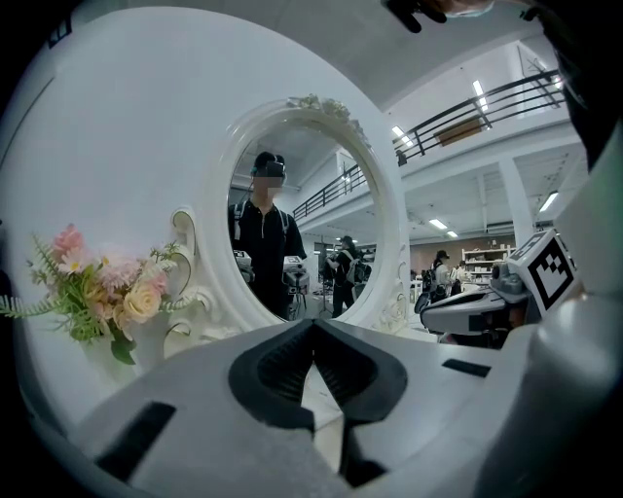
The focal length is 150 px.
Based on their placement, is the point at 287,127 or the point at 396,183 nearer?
the point at 287,127

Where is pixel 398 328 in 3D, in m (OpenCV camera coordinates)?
(0.308, 0.285, 0.438)

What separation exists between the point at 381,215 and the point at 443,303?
38.3 centimetres

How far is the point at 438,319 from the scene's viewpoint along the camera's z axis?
0.442 feet

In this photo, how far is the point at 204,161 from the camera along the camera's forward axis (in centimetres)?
20.3

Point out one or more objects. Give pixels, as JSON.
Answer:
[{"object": "mirror", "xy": [301, 225]}]

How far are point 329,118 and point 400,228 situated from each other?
0.442 m

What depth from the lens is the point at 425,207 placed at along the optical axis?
10.679 ft

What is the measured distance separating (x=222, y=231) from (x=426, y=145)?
11.981 feet

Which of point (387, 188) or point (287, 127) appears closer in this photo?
point (287, 127)

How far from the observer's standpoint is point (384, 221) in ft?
1.559

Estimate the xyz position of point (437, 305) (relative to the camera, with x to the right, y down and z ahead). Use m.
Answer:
(0.168, 0.077, 0.153)

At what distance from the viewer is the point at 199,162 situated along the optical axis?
7.83 inches

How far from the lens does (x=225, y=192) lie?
0.226 m

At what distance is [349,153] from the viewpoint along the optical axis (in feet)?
1.490

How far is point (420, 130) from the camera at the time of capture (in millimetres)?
2148

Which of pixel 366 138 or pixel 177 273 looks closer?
pixel 177 273

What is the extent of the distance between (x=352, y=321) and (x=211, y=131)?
1.734 ft
